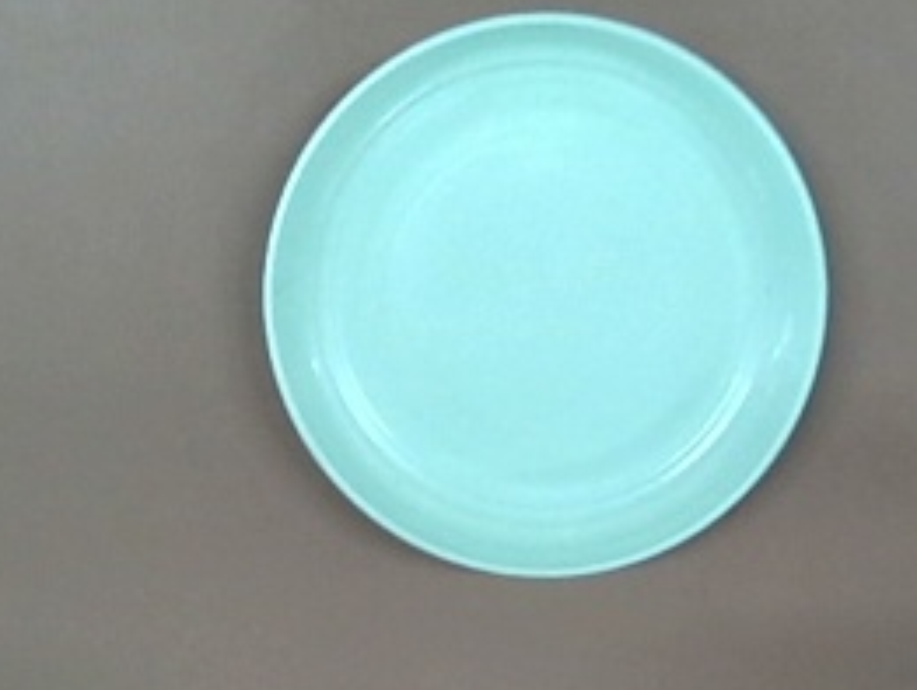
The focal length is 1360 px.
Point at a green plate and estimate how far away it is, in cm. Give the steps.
Location: (544, 295)
Opposite edges: (264, 295), (827, 295)
Apparent size = 827 - 264 = 563 px
True size ≈ 19.9 cm
Depth = focal length * true size / apparent size = 1360 * 19.9 / 563 = 48.1 cm
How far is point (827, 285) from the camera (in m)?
0.499
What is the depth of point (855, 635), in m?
0.533
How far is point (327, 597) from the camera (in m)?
0.530
